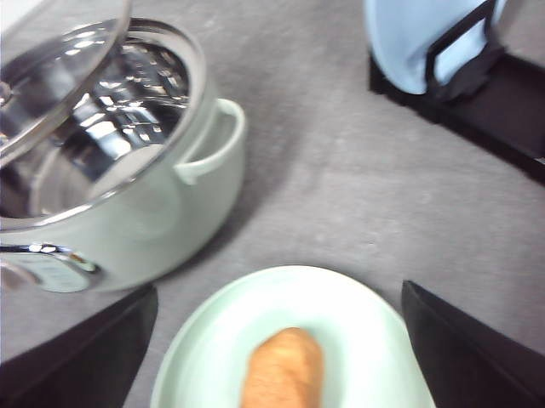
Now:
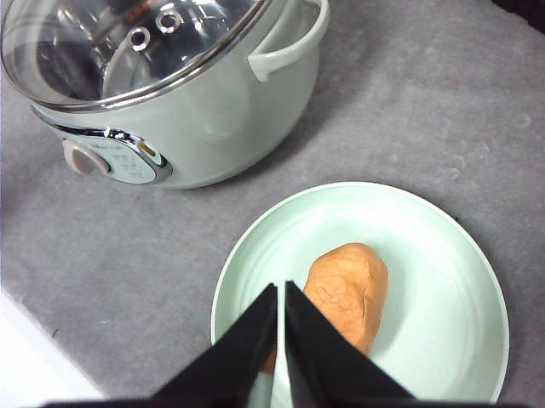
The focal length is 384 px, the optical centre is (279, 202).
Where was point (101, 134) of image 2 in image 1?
[29, 250]
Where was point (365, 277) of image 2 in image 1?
[300, 363]
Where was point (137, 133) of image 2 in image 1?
[67, 244]
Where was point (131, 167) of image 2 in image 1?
[61, 277]
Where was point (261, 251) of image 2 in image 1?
[200, 346]
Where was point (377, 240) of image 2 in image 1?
[312, 320]
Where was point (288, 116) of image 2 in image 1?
[218, 210]
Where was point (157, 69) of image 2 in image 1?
[90, 172]
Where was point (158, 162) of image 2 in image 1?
[89, 269]
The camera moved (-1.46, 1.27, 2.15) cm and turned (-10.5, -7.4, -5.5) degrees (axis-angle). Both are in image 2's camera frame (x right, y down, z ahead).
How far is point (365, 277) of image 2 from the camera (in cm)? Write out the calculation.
Match in image 1: (300, 363)
Lens distortion: small
Without the rotation = (300, 363) rotated by (10.5, 7.4, 5.5) degrees = (336, 290)
Disparity in x = 336 - 365 = -29 px
Pixels from centre = 336 - 279 = 57 px
Depth = (focal length * move right - pixels from centre * move ahead) / disparity = (384 * (-1.46) - 57 * 2.15) / (-29) = (-560.64 - 122.55) / (-29) = -683.19 / (-29) = 23.6 cm
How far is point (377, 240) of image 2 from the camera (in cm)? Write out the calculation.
Match in image 1: (312, 320)
Lens distortion: small
Without the rotation = (312, 320) rotated by (10.5, 7.4, 5.5) degrees = (353, 253)
Disparity in x = 353 - 377 = -24 px
Pixels from centre = 353 - 279 = 74 px
Depth = (focal length * move right - pixels from centre * move ahead) / disparity = (384 * (-1.46) - 74 * 2.15) / (-24) = (-560.64 - 159.1) / (-24) = -719.74 / (-24) = 30.0 cm
